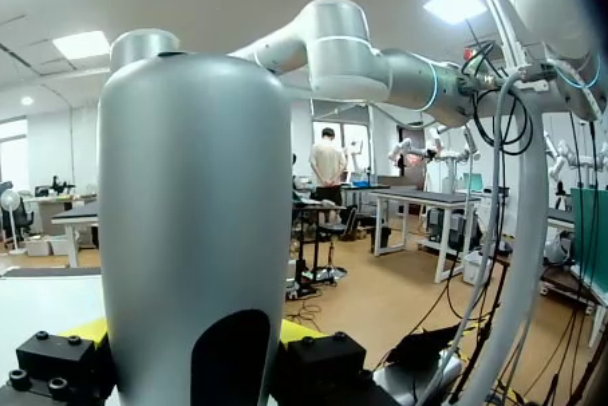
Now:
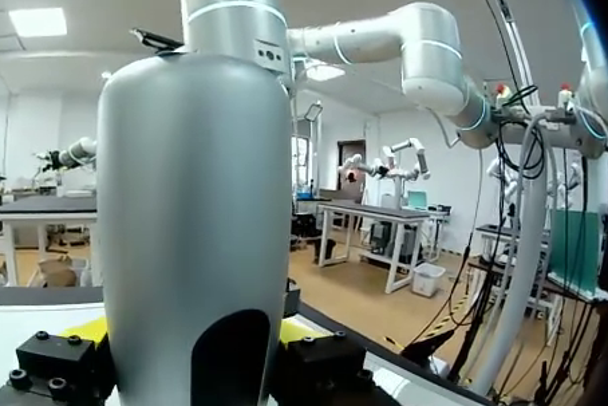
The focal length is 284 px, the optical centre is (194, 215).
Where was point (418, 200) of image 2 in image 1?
[475, 182]
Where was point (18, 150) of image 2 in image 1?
[85, 159]
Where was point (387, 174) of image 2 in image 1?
[437, 157]
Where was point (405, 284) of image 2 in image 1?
[457, 273]
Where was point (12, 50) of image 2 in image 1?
[64, 71]
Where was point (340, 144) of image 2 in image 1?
[400, 128]
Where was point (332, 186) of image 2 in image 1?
[394, 173]
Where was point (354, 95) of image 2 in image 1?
hidden
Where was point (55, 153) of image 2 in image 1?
hidden
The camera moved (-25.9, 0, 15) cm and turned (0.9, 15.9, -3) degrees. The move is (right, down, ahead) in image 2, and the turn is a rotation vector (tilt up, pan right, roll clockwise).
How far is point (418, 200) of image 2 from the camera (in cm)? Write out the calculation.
Match in image 1: (475, 182)
Lens distortion: too large to triangulate
Depth by eye ≈ 317.8 cm
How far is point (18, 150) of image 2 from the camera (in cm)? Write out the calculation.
Match in image 1: (85, 159)
Lens distortion: too large to triangulate
Depth by eye ≈ 415.3 cm
